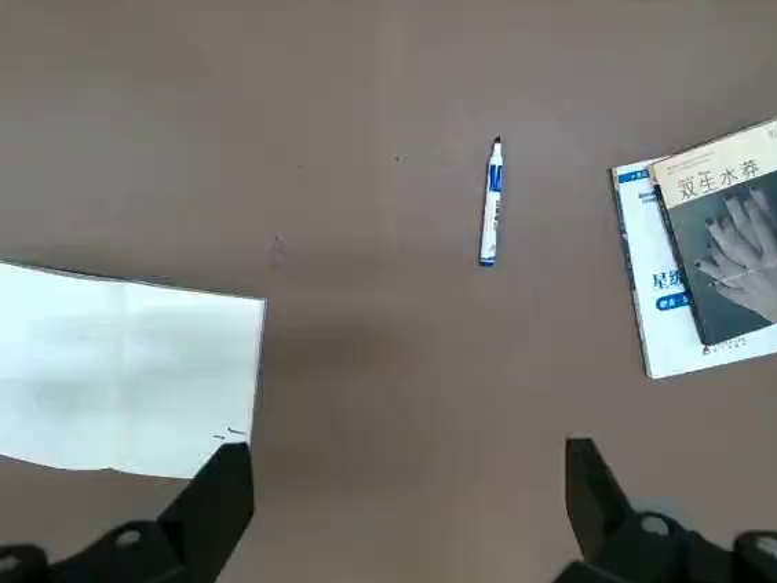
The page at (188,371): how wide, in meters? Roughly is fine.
0.15 m
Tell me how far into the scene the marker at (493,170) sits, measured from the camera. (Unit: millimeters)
565 mm
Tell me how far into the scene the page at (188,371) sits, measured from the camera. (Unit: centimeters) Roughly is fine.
57 cm
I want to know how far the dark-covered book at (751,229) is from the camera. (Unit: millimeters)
563 mm
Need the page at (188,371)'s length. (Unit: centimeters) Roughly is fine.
21 cm
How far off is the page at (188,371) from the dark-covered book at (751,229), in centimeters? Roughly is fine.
62 cm
